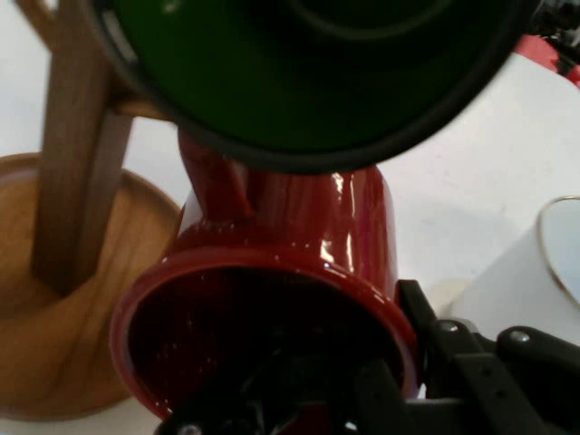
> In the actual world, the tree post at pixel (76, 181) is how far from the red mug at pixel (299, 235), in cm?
9.5 cm
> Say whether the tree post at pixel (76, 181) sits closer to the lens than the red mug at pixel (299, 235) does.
No
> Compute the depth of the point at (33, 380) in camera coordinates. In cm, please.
24.2 cm
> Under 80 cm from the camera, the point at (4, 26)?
Yes
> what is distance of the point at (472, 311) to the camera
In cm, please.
33.4 cm
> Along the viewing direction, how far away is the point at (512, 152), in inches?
20.9 in
